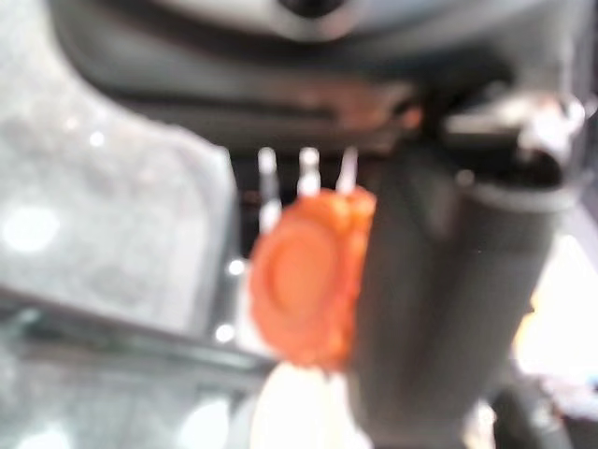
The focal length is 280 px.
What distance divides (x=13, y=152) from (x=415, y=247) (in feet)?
2.13

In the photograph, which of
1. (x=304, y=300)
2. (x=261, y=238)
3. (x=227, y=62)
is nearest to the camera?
(x=227, y=62)

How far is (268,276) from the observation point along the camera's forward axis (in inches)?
5.03

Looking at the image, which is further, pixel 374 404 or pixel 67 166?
pixel 67 166

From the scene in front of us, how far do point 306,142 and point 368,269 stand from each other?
3.7cm

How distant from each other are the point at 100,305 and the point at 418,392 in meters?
0.61

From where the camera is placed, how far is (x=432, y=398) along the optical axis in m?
0.07

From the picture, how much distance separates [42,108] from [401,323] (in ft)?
2.32

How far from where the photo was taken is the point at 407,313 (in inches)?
2.28

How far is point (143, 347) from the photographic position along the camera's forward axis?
0.26 metres

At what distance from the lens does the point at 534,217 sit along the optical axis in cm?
4.1

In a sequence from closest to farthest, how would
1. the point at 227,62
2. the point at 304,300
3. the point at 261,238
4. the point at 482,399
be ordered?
the point at 227,62 < the point at 482,399 < the point at 304,300 < the point at 261,238

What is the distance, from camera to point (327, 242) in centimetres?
10.9

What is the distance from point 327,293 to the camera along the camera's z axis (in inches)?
4.14

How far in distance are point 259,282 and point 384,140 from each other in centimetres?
8.7

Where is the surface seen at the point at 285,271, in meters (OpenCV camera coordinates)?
(-0.012, 0.016, 0.123)

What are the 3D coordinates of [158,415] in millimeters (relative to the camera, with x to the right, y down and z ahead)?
(-224, 262, 413)

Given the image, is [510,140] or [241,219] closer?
[510,140]

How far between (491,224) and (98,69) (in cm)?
6.9

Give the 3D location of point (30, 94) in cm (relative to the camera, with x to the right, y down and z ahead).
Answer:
(-49.3, -24.6, 48.7)

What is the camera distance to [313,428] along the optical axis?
401mm

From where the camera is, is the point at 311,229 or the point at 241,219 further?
the point at 241,219

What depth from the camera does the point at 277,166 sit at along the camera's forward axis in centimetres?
12.1
